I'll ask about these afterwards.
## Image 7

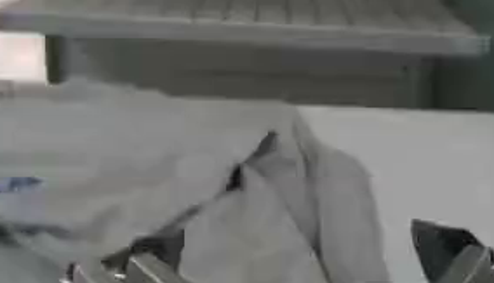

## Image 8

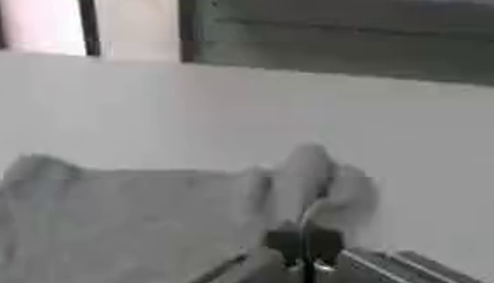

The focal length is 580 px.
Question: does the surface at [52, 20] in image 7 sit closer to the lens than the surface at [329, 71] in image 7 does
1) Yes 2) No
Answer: 1) Yes

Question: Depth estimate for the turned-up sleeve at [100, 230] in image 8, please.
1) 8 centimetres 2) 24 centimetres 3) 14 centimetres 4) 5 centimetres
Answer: 2) 24 centimetres

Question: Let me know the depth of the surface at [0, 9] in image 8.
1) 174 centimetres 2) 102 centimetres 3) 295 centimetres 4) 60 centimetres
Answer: 1) 174 centimetres

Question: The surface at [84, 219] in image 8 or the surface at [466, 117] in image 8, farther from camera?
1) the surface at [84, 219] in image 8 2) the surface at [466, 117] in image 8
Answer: 2) the surface at [466, 117] in image 8

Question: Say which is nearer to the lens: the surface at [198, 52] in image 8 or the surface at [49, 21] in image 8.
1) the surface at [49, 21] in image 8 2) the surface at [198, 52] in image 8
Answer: 2) the surface at [198, 52] in image 8

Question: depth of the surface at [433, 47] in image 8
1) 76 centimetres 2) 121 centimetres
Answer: 2) 121 centimetres

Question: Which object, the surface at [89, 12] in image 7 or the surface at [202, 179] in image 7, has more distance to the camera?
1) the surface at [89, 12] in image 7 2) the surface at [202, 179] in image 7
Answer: 1) the surface at [89, 12] in image 7

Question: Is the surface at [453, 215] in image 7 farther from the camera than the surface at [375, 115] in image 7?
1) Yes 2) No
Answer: 2) No

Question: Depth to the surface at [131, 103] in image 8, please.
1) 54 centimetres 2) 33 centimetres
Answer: 2) 33 centimetres

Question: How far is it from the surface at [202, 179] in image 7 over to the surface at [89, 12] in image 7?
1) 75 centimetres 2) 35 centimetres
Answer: 1) 75 centimetres

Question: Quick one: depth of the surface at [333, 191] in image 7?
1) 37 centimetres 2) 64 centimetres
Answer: 1) 37 centimetres

